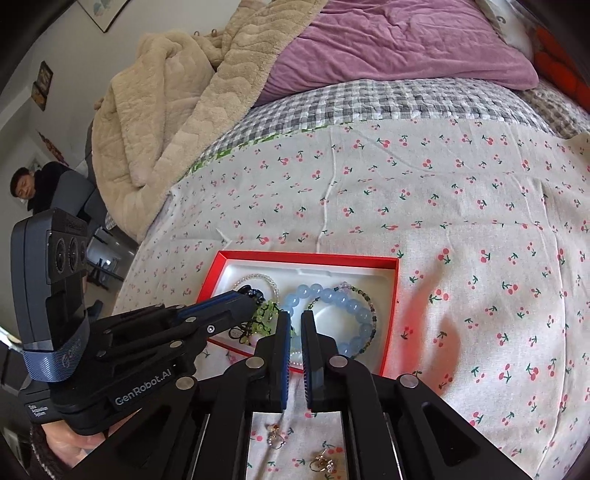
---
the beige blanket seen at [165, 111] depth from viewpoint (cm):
54
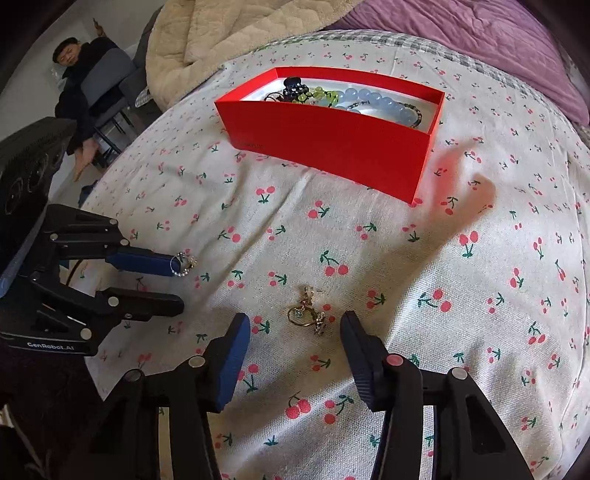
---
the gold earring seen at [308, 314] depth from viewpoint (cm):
12
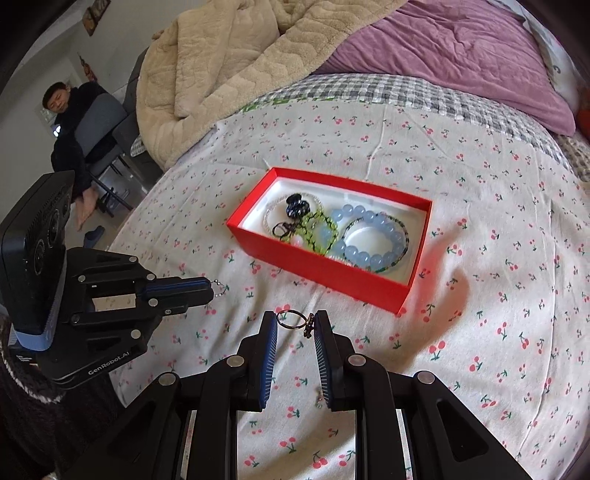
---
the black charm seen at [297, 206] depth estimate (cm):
22
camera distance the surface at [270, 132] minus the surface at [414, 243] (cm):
23
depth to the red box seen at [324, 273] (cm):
19
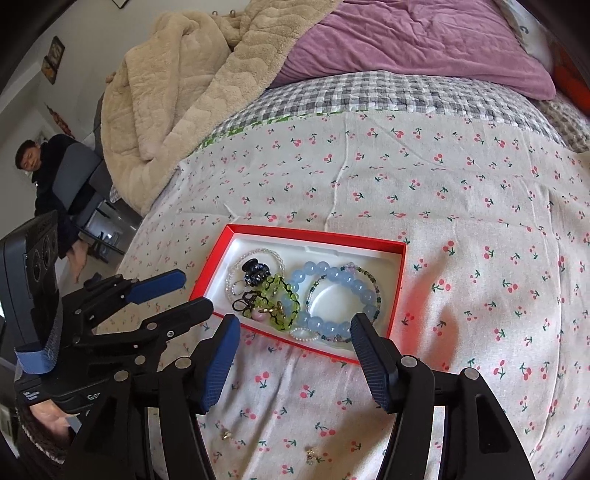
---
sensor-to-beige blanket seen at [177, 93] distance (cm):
50
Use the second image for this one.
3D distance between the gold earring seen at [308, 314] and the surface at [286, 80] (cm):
19
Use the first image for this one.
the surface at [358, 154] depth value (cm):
28
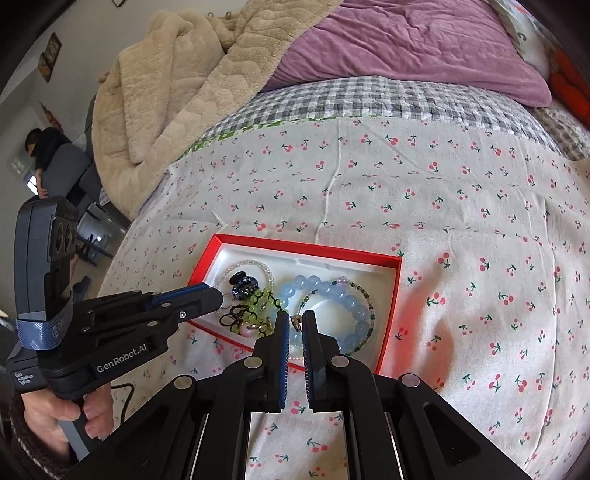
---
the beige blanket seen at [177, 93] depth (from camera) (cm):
51
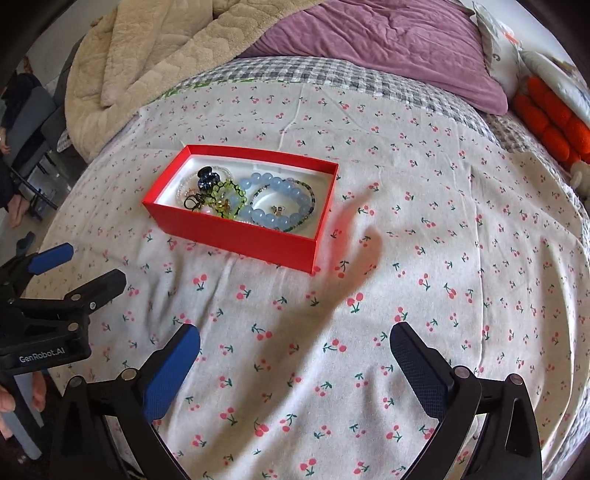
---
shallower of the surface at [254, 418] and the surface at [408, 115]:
surface at [254, 418]
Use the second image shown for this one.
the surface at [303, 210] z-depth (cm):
15
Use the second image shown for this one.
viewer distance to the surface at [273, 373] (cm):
11
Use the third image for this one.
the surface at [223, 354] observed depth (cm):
21
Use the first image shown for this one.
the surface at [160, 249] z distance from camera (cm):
40
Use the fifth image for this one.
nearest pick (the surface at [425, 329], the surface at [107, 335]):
surface at [107, 335]
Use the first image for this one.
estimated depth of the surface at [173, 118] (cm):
56
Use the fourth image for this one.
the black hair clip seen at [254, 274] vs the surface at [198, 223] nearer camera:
black hair clip seen at [254, 274]
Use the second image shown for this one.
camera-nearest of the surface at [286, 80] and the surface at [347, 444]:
surface at [347, 444]
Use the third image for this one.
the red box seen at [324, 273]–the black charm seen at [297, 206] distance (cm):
7
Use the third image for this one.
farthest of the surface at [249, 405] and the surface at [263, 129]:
surface at [263, 129]
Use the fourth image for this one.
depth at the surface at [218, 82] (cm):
46
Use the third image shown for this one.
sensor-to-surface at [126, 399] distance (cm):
20
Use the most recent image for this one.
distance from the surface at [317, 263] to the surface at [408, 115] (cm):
31
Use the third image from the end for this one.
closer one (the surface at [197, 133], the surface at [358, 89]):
surface at [358, 89]
